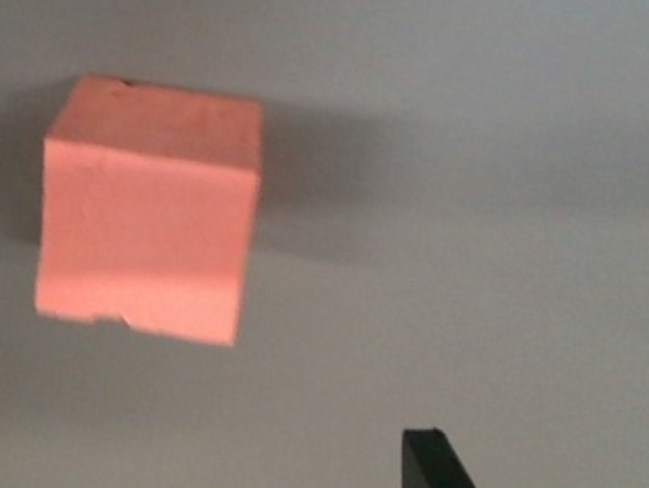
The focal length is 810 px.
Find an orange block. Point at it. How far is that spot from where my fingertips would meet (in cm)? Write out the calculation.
Where the fingertips would meet: at (165, 447), depth ≈ 16.4 cm
Orange block: at (147, 214), depth ≈ 24.0 cm
Ahead = object depth - fingertip depth = 24.0 - 16.4 = 7.6 cm
Right of the fingertips ≈ -1.0 cm
Down from the fingertips ≈ -4.1 cm
Straight-line distance = √(ahead² + right² + down²) = √(7.6² + (-1.0)² + (-4.1)²) = 8.7 cm
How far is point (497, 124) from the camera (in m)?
0.279
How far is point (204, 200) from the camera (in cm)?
23.6
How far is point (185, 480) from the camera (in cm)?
35.0
